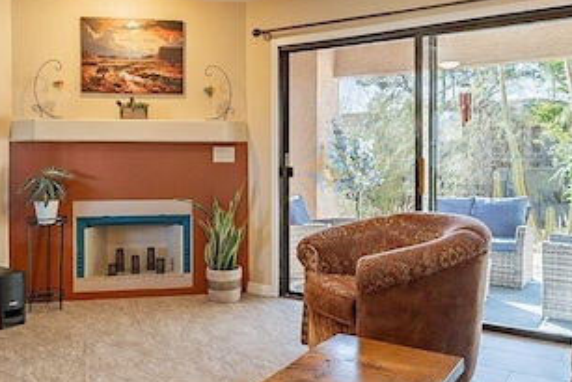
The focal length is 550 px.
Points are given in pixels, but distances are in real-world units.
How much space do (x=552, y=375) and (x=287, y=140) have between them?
2605 mm

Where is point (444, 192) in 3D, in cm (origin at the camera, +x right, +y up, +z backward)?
(115, 0, -409)

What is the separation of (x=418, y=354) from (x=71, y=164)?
3412 mm

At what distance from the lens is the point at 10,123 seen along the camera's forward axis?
444cm

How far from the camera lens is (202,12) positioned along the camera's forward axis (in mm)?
4726

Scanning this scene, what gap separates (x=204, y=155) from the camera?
4767 mm

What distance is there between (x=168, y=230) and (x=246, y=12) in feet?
6.73

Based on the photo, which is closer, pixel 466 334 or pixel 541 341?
pixel 466 334

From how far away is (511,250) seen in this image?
4085 millimetres

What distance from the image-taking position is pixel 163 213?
471 cm

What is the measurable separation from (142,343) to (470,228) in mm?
2136

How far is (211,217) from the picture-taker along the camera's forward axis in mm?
4753

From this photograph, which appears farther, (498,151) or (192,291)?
(192,291)

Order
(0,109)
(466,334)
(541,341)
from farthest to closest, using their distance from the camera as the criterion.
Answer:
(0,109), (541,341), (466,334)

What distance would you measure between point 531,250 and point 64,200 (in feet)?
11.9

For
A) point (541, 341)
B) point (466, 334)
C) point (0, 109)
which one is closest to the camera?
point (466, 334)

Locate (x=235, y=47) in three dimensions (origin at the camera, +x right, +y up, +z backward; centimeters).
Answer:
(-45, 128, -478)

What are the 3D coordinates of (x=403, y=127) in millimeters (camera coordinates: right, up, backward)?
(891, 495, -4230)

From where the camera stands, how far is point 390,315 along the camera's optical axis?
105 inches

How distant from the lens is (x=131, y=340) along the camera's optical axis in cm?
361

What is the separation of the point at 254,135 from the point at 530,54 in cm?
225

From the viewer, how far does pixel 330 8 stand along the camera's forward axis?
434cm
